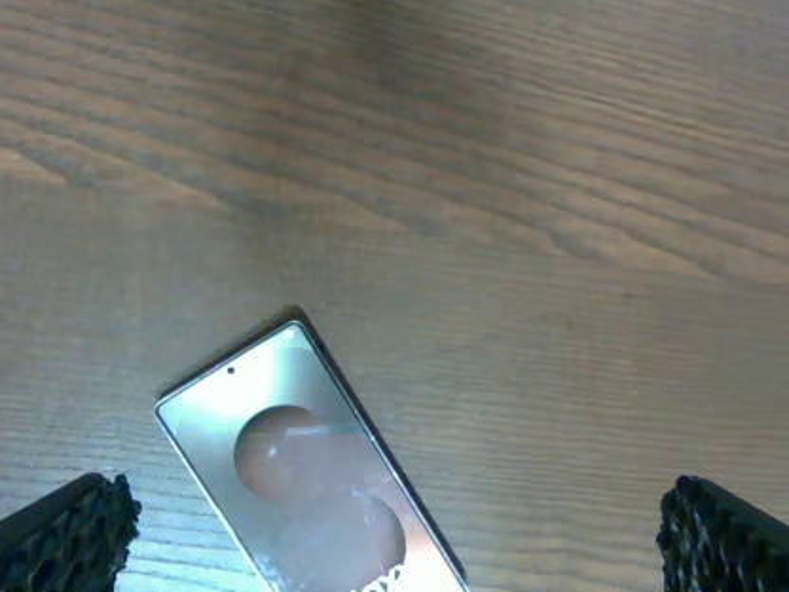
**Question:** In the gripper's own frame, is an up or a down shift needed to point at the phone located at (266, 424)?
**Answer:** down

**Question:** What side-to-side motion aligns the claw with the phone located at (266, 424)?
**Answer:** 6.1 cm left

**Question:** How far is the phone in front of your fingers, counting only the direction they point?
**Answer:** 15.8 cm

